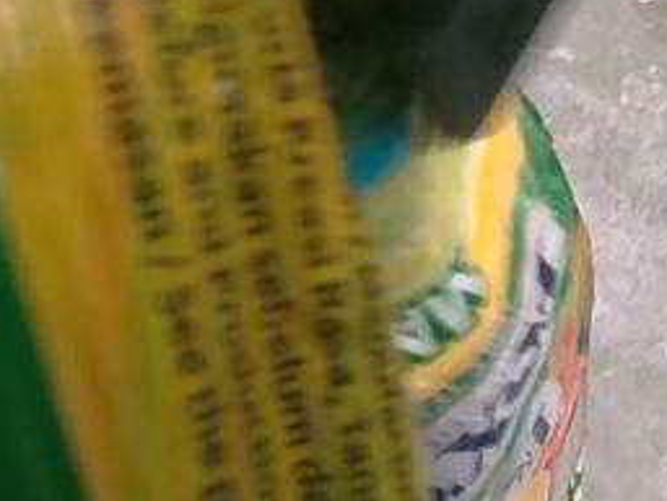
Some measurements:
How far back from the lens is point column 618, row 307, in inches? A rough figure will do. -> Looks like 13 inches.
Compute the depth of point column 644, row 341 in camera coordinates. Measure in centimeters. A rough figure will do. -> That's 33 centimeters.
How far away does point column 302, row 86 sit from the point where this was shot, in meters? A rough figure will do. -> Point column 302, row 86 sits about 0.04 meters away.
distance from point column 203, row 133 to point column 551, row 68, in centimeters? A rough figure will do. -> It's about 35 centimeters.
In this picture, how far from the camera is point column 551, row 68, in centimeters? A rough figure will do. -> Depth: 38 centimeters.
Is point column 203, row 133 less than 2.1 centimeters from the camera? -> Nope
